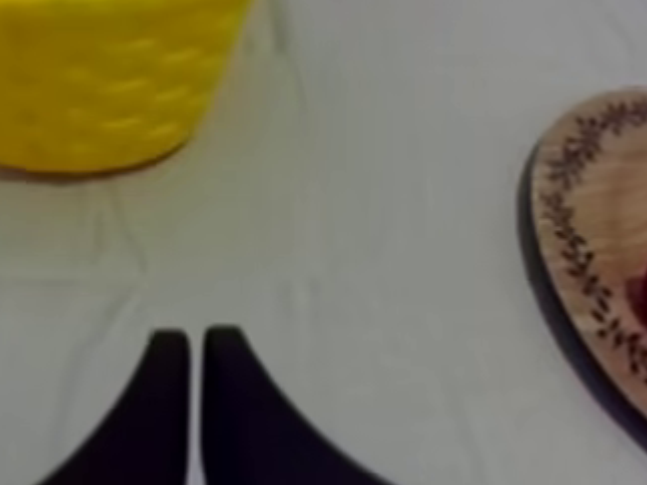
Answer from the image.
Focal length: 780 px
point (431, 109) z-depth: 490 mm
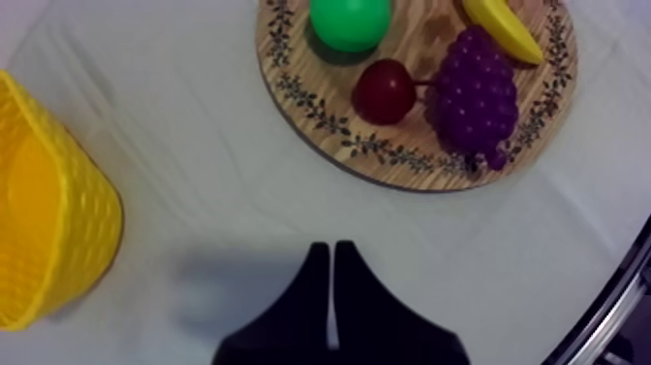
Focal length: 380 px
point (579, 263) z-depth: 304 mm
